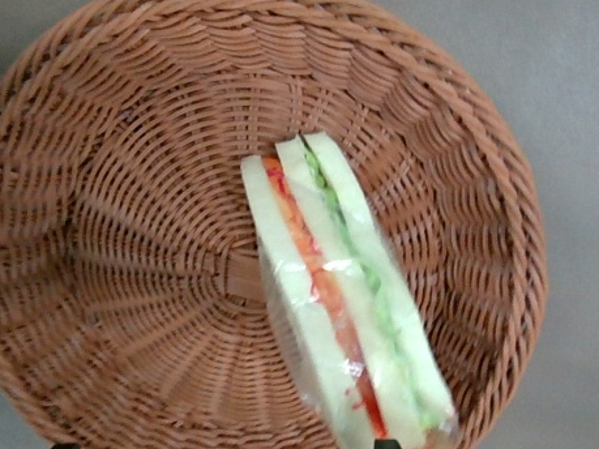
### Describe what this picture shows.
A plastic-wrapped sandwich with white bread and orange-red and green fillings lies in a round brown woven basket on a plain gray surface.

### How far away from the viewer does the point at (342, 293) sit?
8.7 inches

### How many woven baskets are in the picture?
One

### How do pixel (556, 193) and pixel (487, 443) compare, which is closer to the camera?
pixel (556, 193)

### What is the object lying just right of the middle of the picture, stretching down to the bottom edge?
A wrapped sandwich

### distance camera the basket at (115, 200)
10.9 inches

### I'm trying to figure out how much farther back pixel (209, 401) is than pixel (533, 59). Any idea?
1.6 inches

